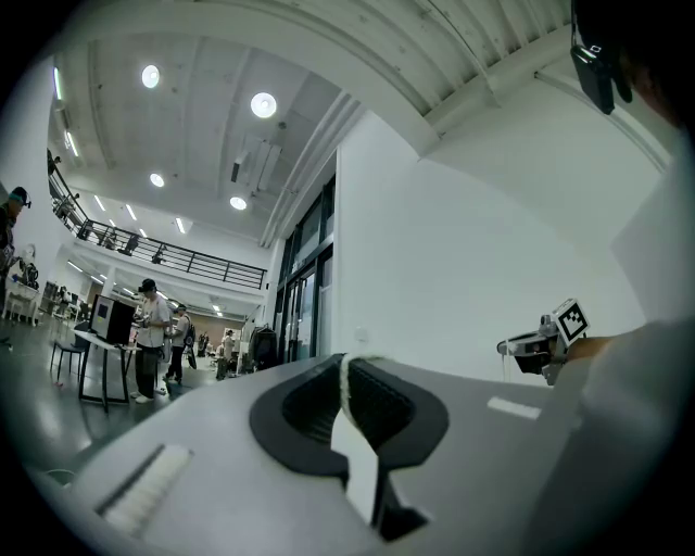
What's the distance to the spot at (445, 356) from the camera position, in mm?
651 millimeters
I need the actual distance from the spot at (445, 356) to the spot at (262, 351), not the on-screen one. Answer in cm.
358.2 centimeters
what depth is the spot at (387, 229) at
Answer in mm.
1210 millimeters
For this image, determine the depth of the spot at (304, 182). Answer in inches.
155.9 inches
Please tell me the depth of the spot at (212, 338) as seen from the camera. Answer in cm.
561.0 centimeters
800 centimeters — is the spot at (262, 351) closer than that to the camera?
yep
